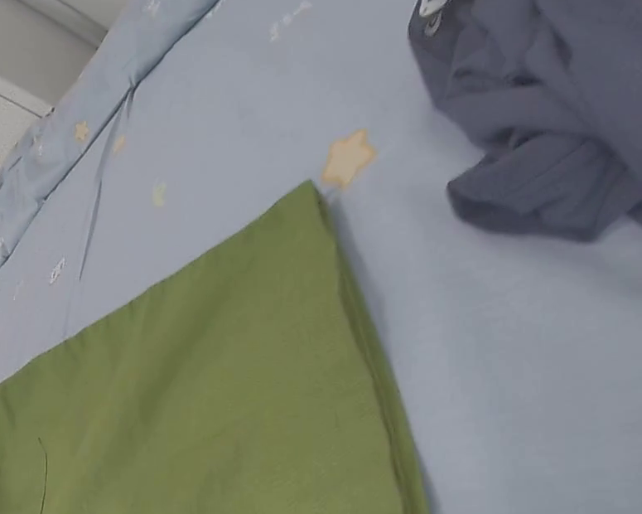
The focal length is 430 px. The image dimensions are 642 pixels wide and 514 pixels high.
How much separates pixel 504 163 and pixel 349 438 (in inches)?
4.32

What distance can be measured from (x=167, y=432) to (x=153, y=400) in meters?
0.023

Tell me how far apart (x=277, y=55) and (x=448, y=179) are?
9.23 inches

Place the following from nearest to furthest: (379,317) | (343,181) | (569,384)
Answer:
(569,384)
(379,317)
(343,181)

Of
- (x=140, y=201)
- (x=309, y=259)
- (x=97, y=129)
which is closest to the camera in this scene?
(x=309, y=259)

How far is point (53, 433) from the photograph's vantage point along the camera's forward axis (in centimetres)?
28.1

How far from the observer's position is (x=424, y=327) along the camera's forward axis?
163 mm

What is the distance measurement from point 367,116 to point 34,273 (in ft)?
1.886

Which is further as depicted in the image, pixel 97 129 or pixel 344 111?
pixel 97 129

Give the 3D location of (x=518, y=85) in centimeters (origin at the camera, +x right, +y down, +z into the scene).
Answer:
(7.1, -6.4, 15.6)

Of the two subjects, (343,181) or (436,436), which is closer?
(436,436)

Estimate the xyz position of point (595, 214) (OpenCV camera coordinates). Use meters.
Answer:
(0.090, -0.019, 0.138)

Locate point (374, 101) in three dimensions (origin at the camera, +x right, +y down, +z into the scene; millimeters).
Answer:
(31, -88, 252)

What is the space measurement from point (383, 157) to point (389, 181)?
0.68 inches

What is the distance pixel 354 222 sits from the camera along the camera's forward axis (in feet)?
0.698

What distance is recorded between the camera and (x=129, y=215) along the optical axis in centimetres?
40.6

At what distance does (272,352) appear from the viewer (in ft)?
0.636

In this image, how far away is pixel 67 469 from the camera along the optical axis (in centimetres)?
24.3

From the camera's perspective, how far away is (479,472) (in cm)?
12.4

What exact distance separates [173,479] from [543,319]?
0.593 feet

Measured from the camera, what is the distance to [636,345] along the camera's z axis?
0.119 meters

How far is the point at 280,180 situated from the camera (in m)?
0.268

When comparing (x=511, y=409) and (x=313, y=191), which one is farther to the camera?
(x=313, y=191)
